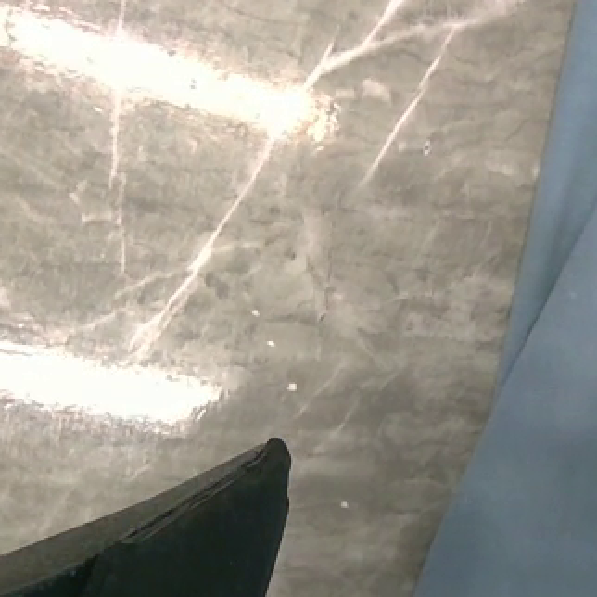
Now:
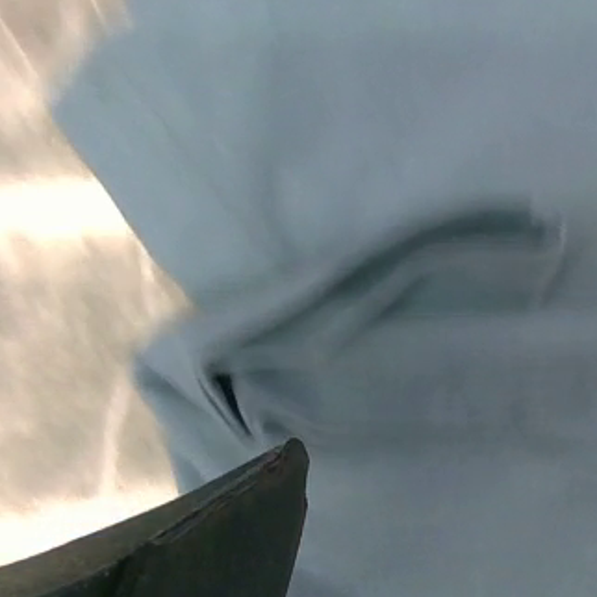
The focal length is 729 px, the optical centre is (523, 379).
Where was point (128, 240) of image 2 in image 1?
out of view
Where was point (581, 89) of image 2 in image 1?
out of view
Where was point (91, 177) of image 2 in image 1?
out of view
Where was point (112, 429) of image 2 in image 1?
out of view
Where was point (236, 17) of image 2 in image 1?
out of view
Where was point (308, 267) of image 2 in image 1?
out of view
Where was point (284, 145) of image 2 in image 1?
out of view
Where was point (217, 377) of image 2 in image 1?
out of view
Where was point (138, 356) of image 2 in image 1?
out of view
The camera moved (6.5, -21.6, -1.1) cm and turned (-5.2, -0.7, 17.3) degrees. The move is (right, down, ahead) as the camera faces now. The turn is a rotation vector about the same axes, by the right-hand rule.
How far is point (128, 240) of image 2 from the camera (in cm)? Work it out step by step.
Same point in image 1: out of view, so can't triangulate
Estimated depth ≈ 21.0 cm
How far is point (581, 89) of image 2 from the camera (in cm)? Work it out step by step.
Same point in image 1: out of view, so can't triangulate
Estimated depth ≈ 24.4 cm
